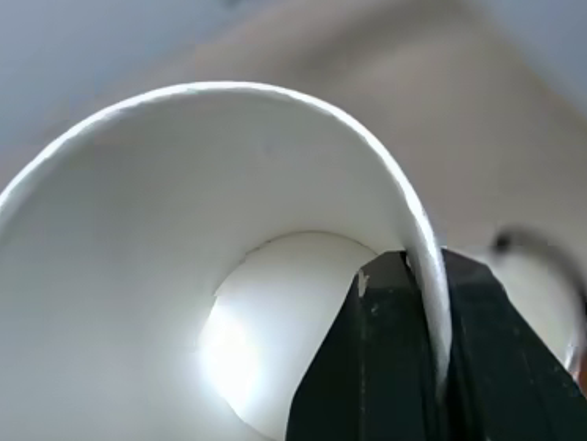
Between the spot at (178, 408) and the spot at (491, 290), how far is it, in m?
~0.082 m

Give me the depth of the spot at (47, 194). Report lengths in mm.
~89 mm

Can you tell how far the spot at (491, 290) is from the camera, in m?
~0.072 m

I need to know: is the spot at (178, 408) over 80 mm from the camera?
Yes

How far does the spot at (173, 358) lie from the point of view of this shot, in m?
~0.136 m

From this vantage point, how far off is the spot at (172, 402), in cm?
~13.1 cm

